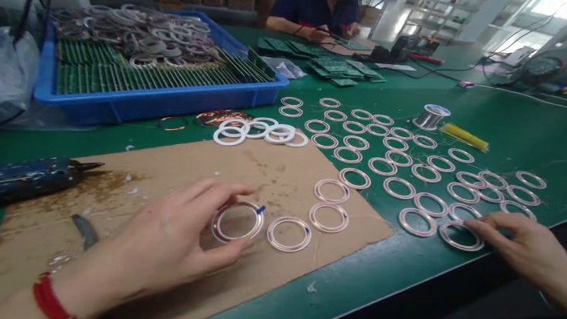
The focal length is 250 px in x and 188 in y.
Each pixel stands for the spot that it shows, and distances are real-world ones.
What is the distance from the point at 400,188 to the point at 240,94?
13.95 inches

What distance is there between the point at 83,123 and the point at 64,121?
0.083 feet

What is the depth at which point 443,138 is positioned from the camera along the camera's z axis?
0.518 meters

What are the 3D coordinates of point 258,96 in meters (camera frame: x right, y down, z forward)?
(-0.049, -0.167, 0.489)

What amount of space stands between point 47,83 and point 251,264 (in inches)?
16.39

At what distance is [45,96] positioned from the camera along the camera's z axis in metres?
0.342

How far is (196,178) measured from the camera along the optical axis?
34.4cm

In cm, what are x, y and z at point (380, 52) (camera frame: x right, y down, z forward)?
(37.6, -54.8, 89.2)

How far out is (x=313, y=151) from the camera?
42.3 centimetres

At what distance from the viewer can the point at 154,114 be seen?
1.404ft

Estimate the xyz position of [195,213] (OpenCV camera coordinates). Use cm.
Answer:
(-6.5, 5.3, 20.0)

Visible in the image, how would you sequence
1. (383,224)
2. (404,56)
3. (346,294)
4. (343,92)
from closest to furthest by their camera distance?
(346,294)
(383,224)
(343,92)
(404,56)

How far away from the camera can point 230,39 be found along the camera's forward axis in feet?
2.046

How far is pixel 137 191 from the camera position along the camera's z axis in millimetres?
320

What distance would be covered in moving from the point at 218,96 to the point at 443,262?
465 millimetres

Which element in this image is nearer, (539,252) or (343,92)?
(539,252)

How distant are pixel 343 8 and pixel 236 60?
0.985 meters

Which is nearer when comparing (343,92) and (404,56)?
(343,92)

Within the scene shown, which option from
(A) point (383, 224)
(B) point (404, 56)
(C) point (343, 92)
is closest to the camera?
(A) point (383, 224)

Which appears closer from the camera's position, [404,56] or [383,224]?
[383,224]

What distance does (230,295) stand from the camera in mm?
247

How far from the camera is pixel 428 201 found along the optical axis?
375 millimetres

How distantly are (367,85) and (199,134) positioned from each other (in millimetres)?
534
